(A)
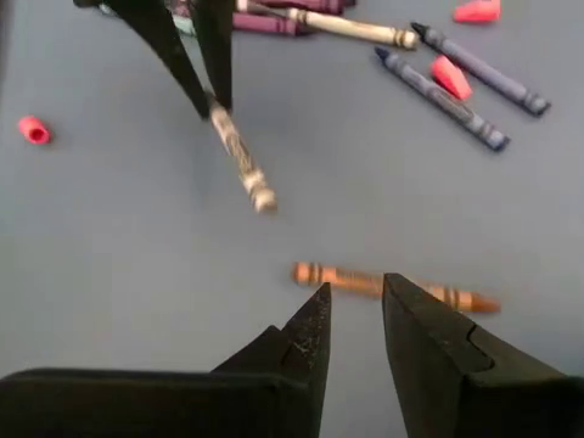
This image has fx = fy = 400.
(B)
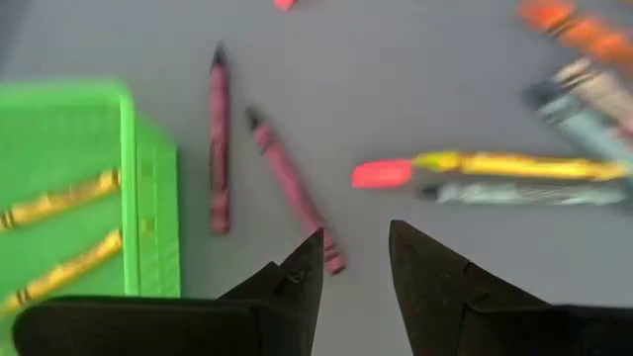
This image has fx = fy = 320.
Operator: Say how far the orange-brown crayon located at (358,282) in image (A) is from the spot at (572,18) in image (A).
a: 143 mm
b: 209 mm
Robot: b
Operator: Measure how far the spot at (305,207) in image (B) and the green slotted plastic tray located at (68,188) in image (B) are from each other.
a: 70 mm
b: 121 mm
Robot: b
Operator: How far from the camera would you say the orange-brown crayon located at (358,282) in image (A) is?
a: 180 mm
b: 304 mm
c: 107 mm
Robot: a
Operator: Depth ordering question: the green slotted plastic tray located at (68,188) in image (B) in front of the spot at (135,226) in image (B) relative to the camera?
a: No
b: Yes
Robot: a
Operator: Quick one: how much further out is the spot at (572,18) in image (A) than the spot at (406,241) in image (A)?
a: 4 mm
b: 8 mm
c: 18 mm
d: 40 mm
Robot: d
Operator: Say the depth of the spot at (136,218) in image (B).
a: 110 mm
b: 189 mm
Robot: a
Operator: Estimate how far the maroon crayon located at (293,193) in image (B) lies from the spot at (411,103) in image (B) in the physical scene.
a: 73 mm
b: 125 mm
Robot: a
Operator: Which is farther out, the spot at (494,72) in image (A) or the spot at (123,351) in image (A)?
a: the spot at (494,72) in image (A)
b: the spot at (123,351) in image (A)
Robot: a
